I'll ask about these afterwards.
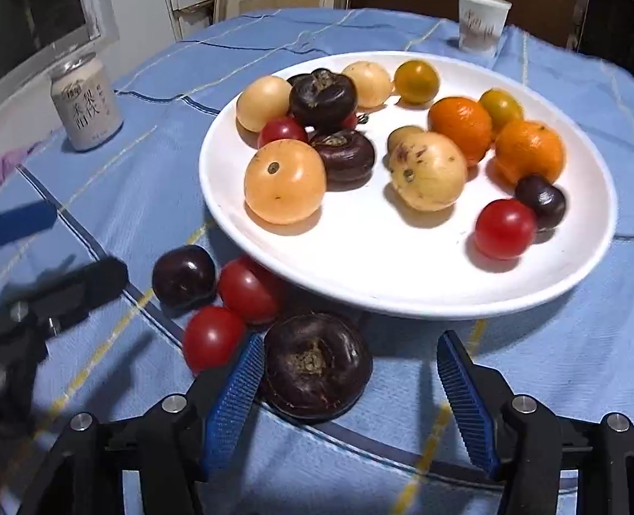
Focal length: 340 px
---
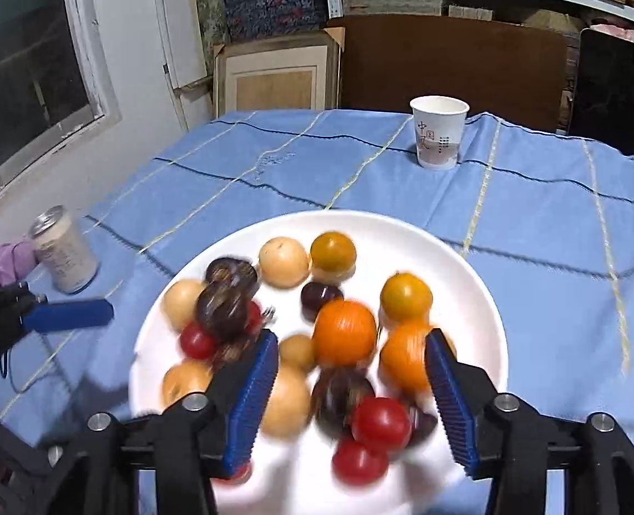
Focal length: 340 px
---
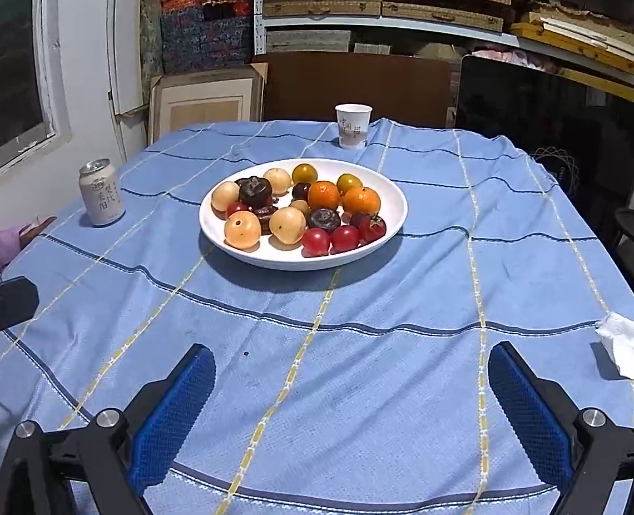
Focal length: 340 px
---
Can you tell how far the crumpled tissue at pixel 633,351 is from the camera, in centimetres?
20.2 cm
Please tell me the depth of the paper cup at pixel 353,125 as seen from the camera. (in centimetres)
63.2 cm
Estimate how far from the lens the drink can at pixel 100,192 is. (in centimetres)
42.6 cm
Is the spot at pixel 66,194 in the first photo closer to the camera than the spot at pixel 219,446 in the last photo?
no
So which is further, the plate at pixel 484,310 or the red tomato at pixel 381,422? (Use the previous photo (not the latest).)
the plate
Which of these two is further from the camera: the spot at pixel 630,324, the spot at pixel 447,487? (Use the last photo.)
the spot at pixel 630,324
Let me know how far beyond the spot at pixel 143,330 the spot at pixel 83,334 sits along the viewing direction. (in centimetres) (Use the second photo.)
5.2 cm
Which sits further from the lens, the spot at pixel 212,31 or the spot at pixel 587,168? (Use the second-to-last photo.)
the spot at pixel 212,31
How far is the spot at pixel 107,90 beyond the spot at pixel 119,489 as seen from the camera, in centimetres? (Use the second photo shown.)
103.1 cm
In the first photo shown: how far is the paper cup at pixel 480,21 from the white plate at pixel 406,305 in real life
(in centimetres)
41.5 cm
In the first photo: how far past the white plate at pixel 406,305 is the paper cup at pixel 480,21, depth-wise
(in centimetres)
20.8 cm
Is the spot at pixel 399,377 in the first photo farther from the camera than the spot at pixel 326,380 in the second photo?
no
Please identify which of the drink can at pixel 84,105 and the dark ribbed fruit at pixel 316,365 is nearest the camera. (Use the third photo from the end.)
the dark ribbed fruit
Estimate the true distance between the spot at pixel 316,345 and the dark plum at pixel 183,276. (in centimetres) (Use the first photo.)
7.1 cm
